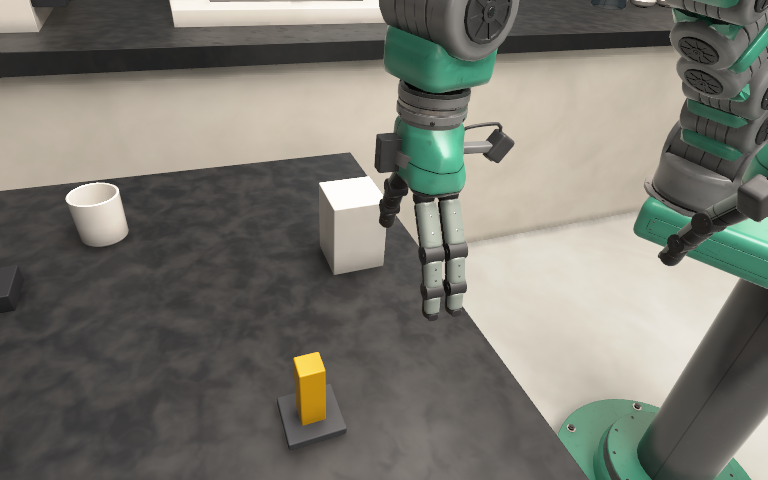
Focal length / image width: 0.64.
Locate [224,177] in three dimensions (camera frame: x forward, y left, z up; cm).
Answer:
(109.0, 34.7, 13.6)

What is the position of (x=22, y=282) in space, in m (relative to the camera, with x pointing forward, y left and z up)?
(0.776, 0.560, -0.066)

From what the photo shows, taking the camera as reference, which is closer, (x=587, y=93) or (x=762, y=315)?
(x=762, y=315)

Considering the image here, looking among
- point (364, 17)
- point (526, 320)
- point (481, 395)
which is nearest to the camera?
point (481, 395)

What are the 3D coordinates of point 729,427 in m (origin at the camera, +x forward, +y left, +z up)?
(1.057, -0.729, -0.396)

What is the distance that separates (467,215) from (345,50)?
0.934 m

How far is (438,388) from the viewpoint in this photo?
0.666 m

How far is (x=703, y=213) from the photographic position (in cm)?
43.4

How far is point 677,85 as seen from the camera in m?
2.194

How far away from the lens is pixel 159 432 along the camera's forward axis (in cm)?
58.9

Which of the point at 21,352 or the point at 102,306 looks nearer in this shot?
the point at 21,352

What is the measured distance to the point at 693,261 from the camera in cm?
226.5

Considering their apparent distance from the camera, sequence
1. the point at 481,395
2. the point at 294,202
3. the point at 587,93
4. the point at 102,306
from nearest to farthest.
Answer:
the point at 481,395, the point at 102,306, the point at 294,202, the point at 587,93

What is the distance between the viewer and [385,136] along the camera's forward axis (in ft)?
1.386

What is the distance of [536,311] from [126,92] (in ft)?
5.151

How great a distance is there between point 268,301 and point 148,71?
970 millimetres

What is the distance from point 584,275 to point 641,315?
0.905ft

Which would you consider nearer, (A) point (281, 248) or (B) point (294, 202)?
(A) point (281, 248)

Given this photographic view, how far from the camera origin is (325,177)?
111.8cm

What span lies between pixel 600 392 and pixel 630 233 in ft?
3.517

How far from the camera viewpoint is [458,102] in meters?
0.394

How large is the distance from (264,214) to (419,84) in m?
0.663

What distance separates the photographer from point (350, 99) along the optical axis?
65.83 inches
